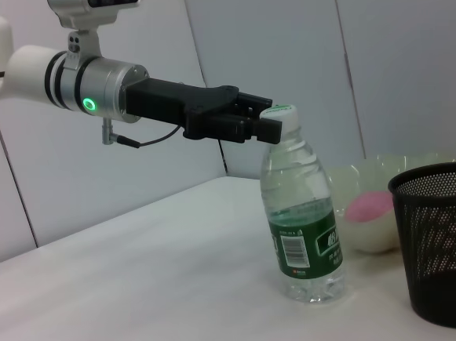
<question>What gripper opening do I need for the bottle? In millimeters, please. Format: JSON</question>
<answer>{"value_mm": 59}</answer>
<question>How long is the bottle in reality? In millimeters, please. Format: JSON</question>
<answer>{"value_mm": 180}</answer>
